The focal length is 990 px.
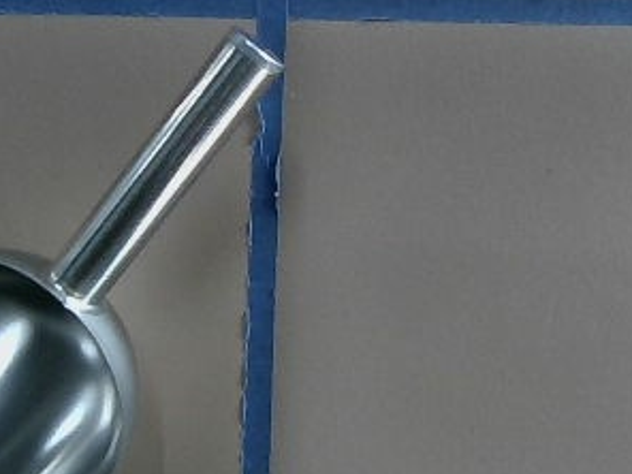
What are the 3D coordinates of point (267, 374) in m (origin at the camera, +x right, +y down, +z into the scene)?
(-0.017, 0.048, 0.342)

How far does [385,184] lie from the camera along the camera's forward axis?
336 millimetres

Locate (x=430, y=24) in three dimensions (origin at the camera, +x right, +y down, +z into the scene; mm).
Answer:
(39, -72, 333)

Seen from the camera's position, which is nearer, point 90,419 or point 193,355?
point 90,419

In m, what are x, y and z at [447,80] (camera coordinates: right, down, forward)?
(0.044, -0.053, 0.333)

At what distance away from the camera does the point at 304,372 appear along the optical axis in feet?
1.119

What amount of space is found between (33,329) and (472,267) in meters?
0.145

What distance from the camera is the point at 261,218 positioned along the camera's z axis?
1.117 ft

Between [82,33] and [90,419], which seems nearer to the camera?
[90,419]

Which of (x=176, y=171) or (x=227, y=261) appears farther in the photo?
(x=227, y=261)

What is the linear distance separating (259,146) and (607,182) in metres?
0.118

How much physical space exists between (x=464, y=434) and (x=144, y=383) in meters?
0.113

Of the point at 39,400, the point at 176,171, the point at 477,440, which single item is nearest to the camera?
the point at 176,171

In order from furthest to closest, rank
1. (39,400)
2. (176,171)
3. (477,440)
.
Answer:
(477,440) > (39,400) > (176,171)

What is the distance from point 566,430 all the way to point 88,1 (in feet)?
0.724

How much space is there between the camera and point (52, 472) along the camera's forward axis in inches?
12.57

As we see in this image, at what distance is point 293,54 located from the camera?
0.338 metres

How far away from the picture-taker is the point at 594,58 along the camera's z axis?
0.328 metres

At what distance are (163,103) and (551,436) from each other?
0.175 m

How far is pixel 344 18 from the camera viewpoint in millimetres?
336

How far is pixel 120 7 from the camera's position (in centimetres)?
34.4

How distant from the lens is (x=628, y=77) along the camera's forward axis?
327 mm

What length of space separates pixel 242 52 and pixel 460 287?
0.112 meters
